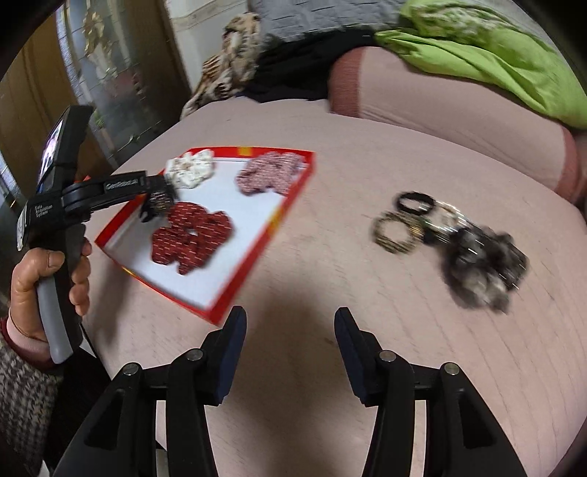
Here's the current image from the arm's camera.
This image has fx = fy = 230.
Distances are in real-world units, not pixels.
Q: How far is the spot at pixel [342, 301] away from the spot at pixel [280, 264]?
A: 73 millimetres.
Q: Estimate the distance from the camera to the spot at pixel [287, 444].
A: 123 millimetres.
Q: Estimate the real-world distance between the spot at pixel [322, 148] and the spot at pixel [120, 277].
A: 384 millimetres.
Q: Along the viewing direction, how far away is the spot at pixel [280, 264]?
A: 228 millimetres.
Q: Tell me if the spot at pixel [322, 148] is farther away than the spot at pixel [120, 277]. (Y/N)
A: Y.
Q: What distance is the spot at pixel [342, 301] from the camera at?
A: 195 millimetres.
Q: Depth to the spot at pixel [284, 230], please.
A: 255 millimetres.
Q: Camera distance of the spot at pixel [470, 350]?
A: 142 millimetres.
